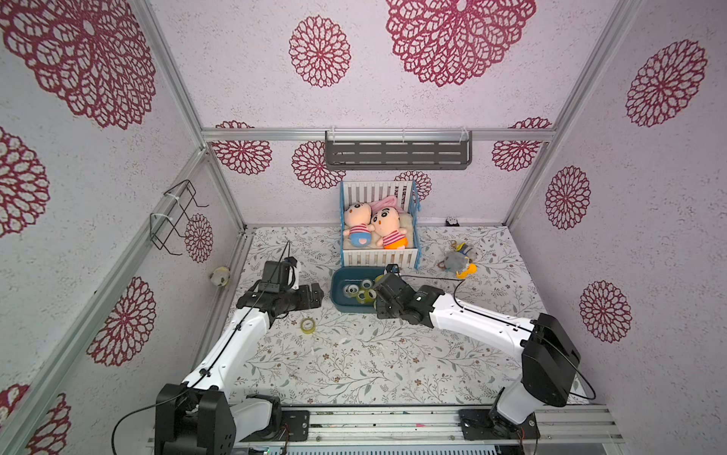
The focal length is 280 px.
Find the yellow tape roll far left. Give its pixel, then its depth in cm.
(308, 325), 94.5 cm
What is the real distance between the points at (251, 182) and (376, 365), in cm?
82.7
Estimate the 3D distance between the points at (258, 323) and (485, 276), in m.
0.853
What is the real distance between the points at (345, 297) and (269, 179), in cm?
54.9
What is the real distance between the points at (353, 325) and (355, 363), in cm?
12.5
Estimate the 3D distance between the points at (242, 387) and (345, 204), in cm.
74.9
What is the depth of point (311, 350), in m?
0.890
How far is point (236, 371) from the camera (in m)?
0.481
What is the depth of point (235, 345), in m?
0.489
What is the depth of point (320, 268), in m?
1.096
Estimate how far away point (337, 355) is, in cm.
88.4
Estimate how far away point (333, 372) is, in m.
0.851
